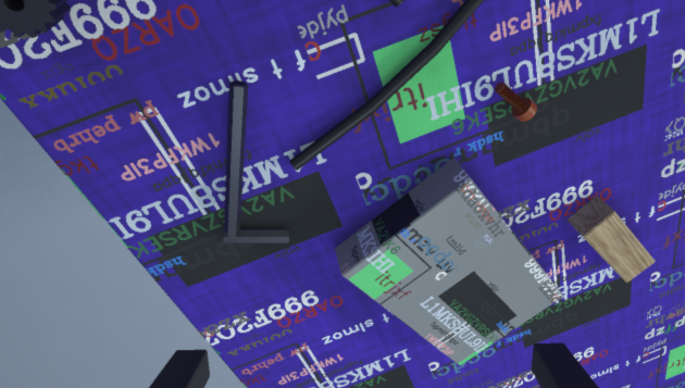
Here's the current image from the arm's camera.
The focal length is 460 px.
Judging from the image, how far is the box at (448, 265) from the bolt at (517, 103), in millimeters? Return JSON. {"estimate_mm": 96}
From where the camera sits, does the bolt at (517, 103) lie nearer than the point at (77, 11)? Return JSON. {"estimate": false}
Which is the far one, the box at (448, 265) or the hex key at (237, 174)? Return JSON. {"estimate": "box"}
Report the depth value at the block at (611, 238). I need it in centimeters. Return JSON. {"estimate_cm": 28.1}
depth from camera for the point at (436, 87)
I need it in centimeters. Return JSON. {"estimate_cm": 22.2}
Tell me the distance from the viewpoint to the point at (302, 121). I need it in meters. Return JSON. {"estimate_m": 0.219}
